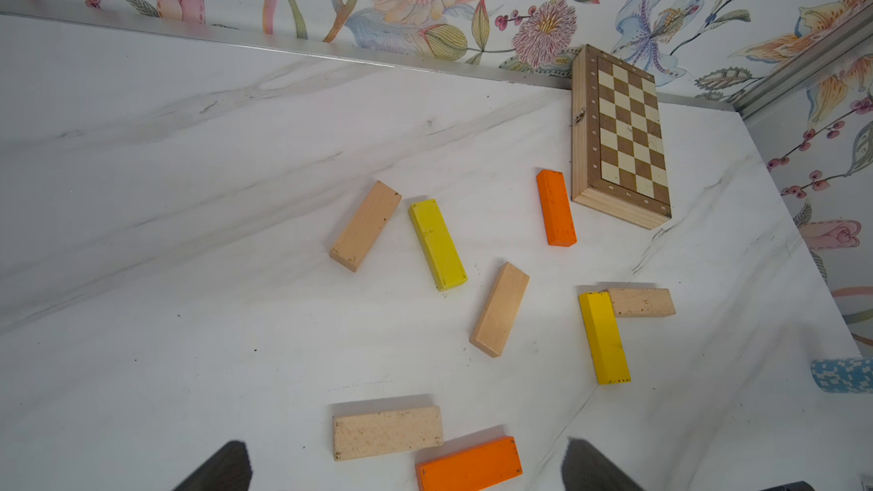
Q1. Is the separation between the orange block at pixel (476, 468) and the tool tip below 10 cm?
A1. no

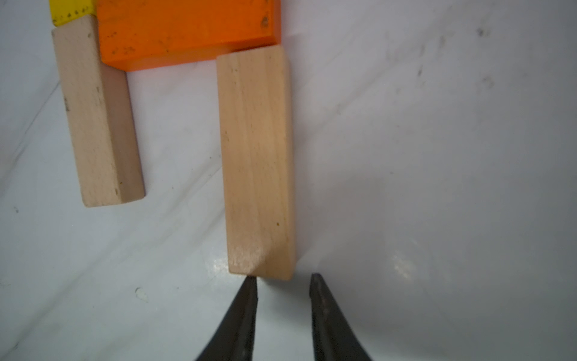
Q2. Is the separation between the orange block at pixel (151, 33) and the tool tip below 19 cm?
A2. yes

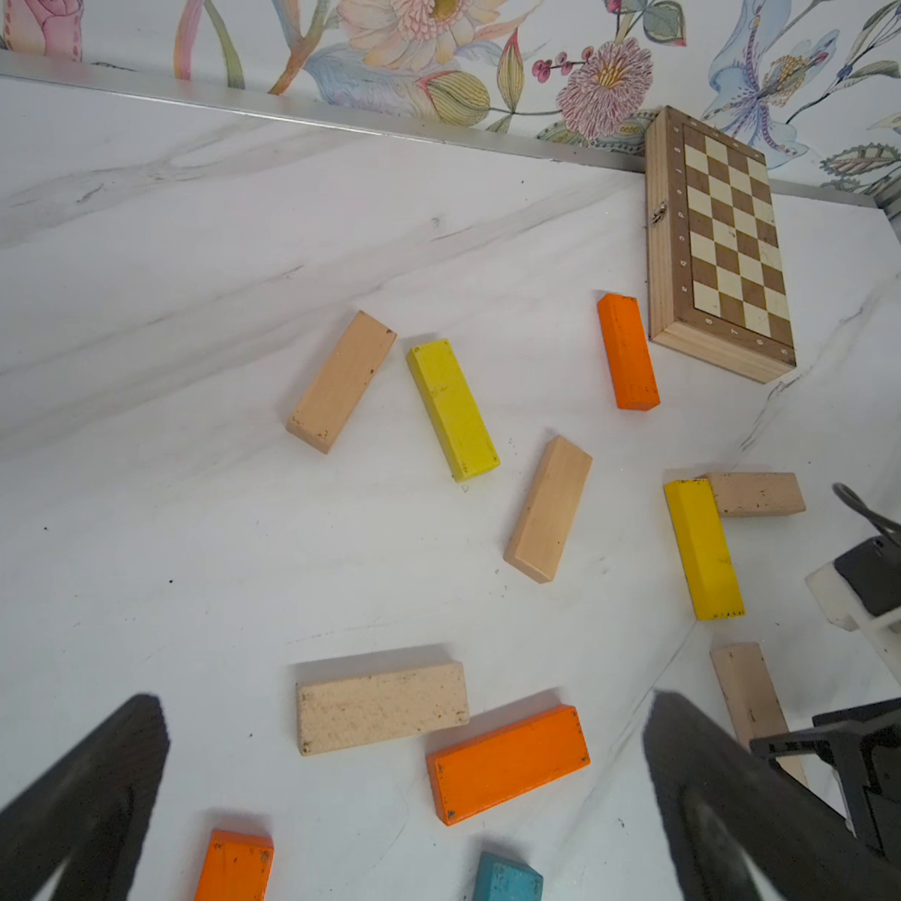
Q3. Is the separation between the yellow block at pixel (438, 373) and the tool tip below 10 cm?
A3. no

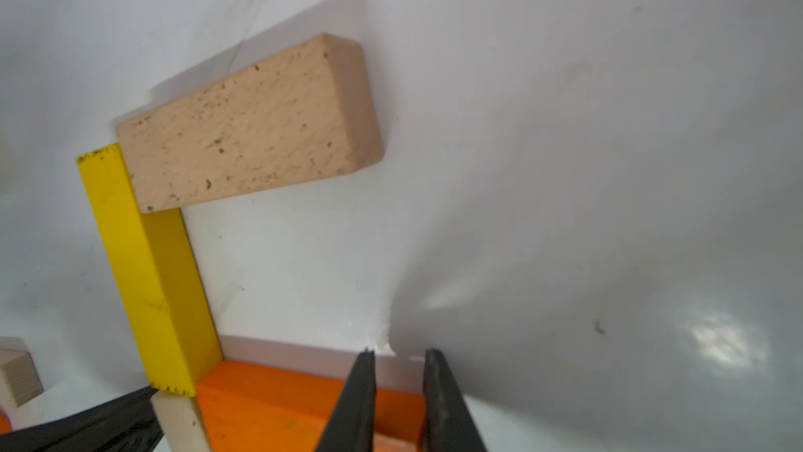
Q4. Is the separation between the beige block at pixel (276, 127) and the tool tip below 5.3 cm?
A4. no

